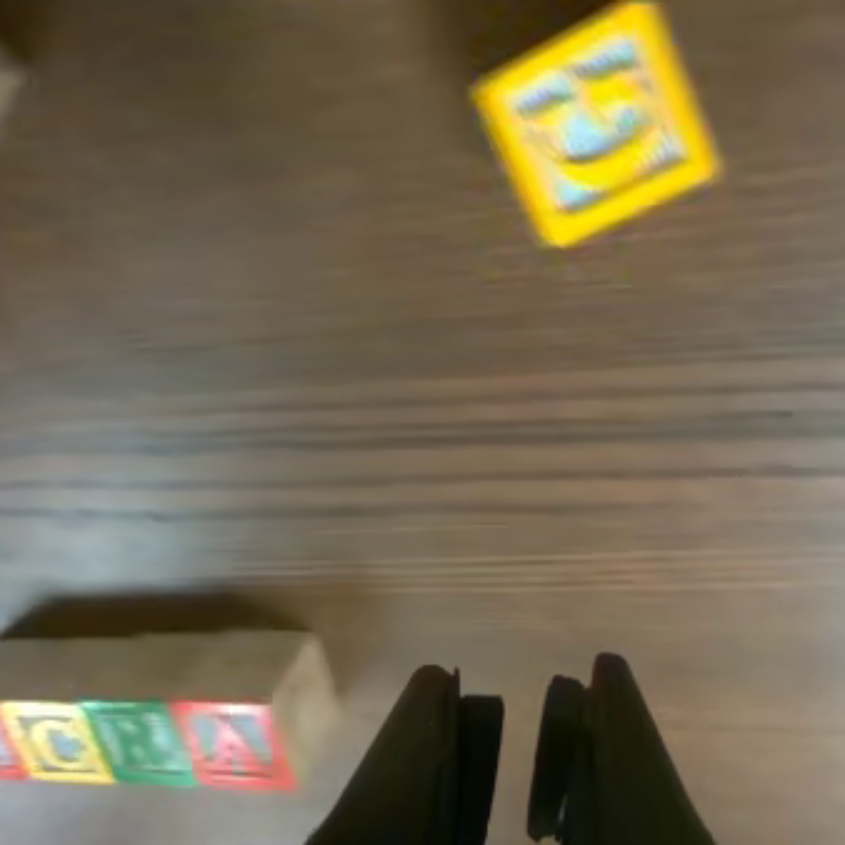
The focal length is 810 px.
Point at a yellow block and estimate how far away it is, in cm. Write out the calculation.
Location: (586, 106)
Endpoints: (504, 167), (689, 80)
Apparent size = √((689 - 504)² + (167 - 80)²) = 204 px
Actual size ≈ 3.3 cm
Depth = focal length × actual size / apparent size = 810 × 3.3 / 204 = 13.1 cm
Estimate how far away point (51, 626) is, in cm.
25.9
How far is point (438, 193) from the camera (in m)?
0.177
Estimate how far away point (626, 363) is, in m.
0.182
